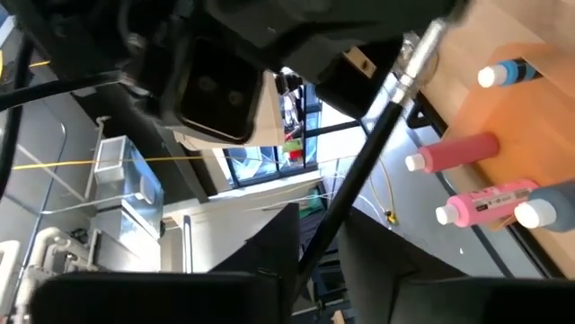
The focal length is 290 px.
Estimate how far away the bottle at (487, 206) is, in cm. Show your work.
True size: about 5.0 cm
Edges: (483, 189), (491, 220)
Apparent size = sqrt((491 - 483)^2 + (220 - 189)^2) = 32 px
Depth = focal length * true size / apparent size = 290 * 5.0 / 32 = 45.3 cm
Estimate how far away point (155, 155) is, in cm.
408.3
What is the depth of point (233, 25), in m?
0.111
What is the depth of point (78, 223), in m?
2.853
